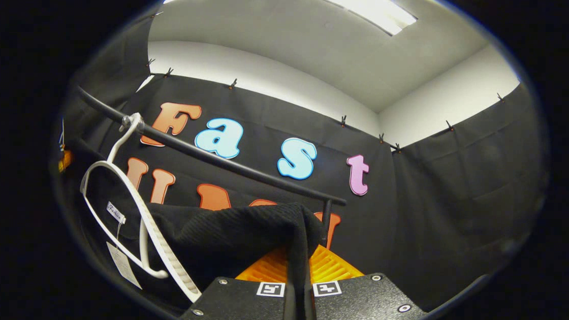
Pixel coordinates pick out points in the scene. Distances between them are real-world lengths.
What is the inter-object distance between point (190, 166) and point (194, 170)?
2.8 centimetres

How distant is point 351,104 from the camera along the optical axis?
5.997 ft

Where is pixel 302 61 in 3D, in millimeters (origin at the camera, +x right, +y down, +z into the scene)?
(195, -1388, 1673)

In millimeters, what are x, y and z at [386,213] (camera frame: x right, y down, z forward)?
(673, 401, 870)

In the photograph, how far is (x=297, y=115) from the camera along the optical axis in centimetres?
94.2

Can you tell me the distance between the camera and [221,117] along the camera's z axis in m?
0.79

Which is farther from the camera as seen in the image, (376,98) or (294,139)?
(376,98)

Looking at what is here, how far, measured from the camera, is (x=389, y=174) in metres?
1.01

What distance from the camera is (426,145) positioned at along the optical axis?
935 millimetres

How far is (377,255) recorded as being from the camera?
28.59 inches

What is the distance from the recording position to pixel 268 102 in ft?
3.03

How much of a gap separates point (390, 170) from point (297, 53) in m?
1.78

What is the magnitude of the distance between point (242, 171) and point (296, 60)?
6.641ft

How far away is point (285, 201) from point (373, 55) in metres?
1.95

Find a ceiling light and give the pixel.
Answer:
[357,5]

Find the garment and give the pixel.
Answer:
[243, 231]

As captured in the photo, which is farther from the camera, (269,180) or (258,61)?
(258,61)

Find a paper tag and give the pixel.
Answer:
[120,263]

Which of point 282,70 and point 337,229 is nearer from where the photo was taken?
point 337,229

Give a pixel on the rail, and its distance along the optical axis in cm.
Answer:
(222,160), 23.8 cm

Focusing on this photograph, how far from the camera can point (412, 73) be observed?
4.044 feet
